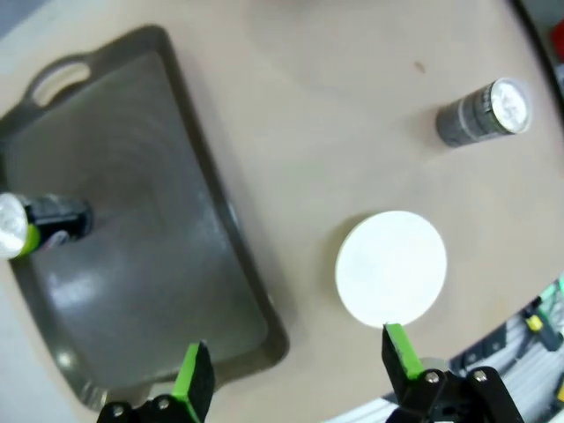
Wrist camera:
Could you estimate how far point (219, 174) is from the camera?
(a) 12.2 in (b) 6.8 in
(a)
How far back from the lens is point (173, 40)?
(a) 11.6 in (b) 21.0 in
(a)
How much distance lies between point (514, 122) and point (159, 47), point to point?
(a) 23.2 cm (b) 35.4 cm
(b)
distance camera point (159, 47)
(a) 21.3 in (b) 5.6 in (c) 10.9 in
(c)
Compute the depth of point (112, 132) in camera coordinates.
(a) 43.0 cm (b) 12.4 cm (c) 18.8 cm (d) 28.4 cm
(d)
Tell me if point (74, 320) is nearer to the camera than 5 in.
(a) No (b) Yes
(a)
